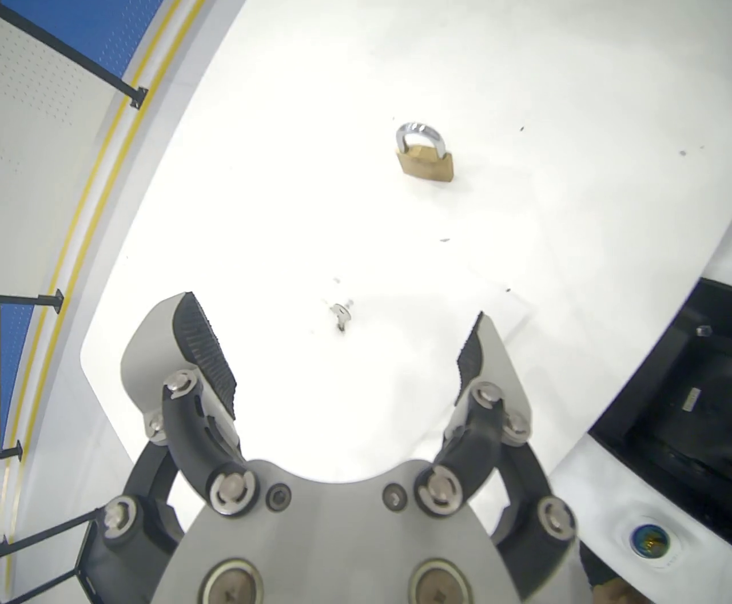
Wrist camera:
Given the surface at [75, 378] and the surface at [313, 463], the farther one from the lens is the surface at [75, 378].
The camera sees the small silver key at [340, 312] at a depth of 26 cm.
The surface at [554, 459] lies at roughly 18 cm from the camera.
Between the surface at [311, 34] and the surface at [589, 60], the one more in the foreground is the surface at [589, 60].
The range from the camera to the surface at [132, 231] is 42 cm.
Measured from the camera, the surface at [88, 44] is 123 cm away.
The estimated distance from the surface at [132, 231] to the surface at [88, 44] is 181 cm.
